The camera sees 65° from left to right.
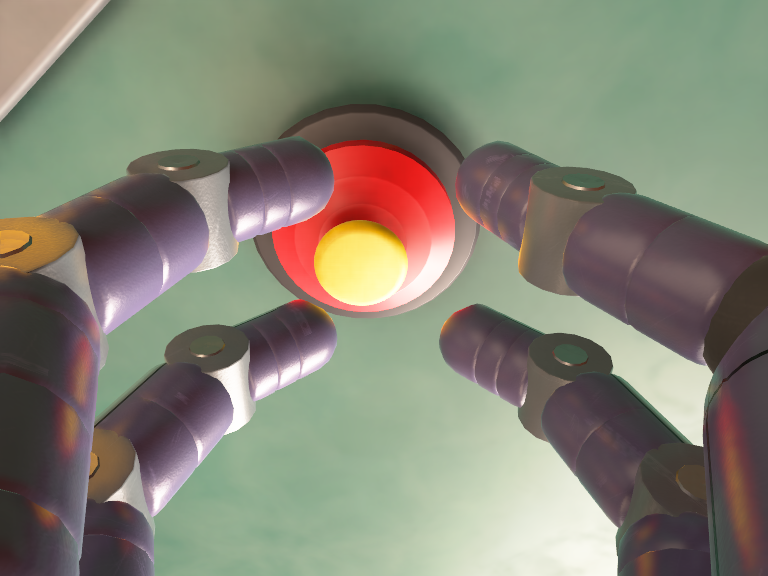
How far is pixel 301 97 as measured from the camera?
7.80 inches

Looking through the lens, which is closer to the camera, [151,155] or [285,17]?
[151,155]

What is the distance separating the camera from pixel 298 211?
13.2cm

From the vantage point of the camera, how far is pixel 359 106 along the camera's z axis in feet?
0.615

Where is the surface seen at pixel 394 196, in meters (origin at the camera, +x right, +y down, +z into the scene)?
(0.003, -0.028, 0.186)

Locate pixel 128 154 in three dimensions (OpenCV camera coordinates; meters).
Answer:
(-0.088, -0.046, 0.208)

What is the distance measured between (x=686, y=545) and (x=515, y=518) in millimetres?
218

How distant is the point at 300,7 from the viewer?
0.184m

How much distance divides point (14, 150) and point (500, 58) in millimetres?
166

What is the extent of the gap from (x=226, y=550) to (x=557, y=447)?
242 mm

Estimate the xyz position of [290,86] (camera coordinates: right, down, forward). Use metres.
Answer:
(-0.030, -0.065, 0.196)

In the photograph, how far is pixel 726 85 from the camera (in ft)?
0.639

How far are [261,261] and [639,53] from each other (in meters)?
0.147

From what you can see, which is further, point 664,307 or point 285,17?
point 285,17

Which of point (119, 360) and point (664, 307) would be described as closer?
point (664, 307)

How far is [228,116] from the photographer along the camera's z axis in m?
0.201

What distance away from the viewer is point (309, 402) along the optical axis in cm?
26.4

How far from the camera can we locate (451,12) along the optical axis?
0.606 ft

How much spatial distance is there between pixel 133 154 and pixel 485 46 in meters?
0.123

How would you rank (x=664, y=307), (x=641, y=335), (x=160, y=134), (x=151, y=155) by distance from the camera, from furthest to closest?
(x=641, y=335)
(x=160, y=134)
(x=151, y=155)
(x=664, y=307)

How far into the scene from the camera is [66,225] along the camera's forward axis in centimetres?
9.1

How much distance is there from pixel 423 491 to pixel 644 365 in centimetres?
11.8

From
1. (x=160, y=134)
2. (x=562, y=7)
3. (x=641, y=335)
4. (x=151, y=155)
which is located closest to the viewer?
(x=151, y=155)
